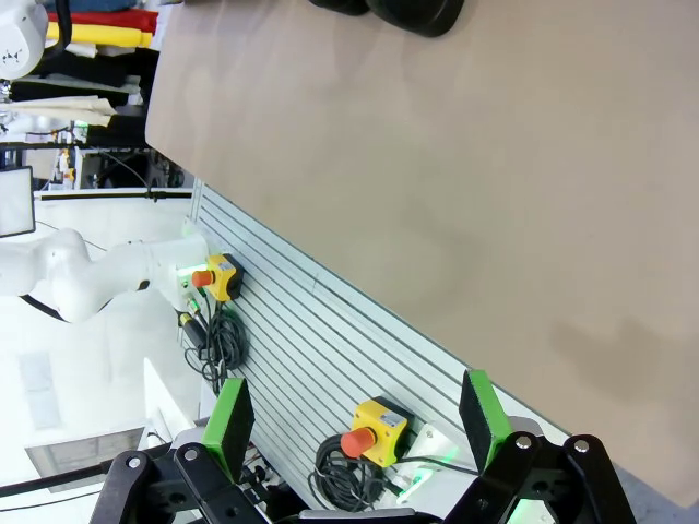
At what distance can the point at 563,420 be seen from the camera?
28.9cm

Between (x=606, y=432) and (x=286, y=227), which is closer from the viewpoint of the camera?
(x=606, y=432)

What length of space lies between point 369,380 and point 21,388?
160.2 cm

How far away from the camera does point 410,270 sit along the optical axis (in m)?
0.388

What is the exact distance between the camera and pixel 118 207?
41.74 inches

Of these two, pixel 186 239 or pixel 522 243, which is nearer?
pixel 522 243

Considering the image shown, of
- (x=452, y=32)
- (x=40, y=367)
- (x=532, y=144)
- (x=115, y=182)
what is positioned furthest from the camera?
(x=115, y=182)

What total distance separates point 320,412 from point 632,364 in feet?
1.912

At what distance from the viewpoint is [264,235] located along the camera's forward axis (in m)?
0.781

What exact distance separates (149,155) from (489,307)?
3.342 m

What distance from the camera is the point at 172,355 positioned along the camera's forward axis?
67.77 inches

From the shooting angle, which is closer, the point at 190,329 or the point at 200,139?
the point at 200,139

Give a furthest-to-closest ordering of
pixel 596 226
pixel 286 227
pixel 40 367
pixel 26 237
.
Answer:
pixel 40 367 > pixel 26 237 > pixel 286 227 > pixel 596 226

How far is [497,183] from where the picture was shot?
12.37 inches

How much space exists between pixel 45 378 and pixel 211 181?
4.642ft

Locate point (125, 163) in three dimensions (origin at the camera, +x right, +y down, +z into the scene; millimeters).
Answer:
(-1845, -871, 2829)

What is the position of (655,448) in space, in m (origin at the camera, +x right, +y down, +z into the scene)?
(0.249, 0.146, 0.229)

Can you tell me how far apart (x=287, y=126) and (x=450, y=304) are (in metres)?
0.309

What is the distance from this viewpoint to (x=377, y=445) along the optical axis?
1.783ft

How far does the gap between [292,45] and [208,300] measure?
638mm

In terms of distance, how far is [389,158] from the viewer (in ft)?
1.274

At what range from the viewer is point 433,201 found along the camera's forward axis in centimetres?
36.0

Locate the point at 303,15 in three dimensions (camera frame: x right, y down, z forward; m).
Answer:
(-0.062, -0.337, 0.452)
